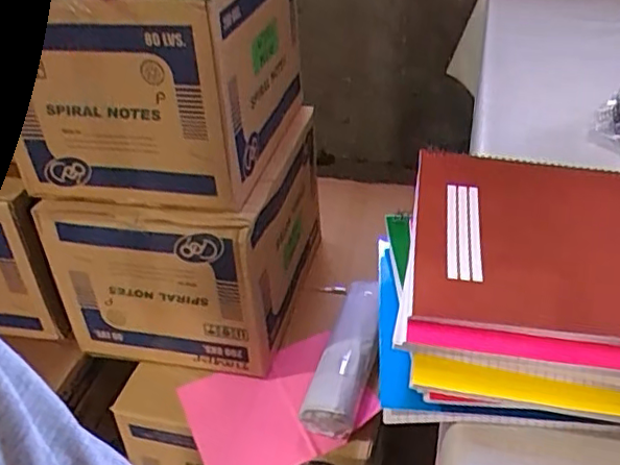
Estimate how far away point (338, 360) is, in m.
0.94
